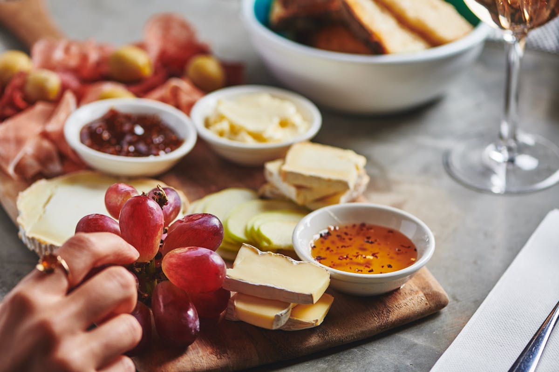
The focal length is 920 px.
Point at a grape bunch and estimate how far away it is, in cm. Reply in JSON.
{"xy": [166, 262], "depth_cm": 42.7}
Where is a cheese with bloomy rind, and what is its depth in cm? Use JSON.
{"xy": [66, 206], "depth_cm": 50.6}
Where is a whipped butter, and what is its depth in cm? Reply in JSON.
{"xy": [257, 119], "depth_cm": 57.6}
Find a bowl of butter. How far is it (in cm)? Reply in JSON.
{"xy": [254, 122], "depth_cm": 57.2}
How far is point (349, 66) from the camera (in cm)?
59.6
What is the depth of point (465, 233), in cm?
52.4
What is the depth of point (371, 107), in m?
0.627
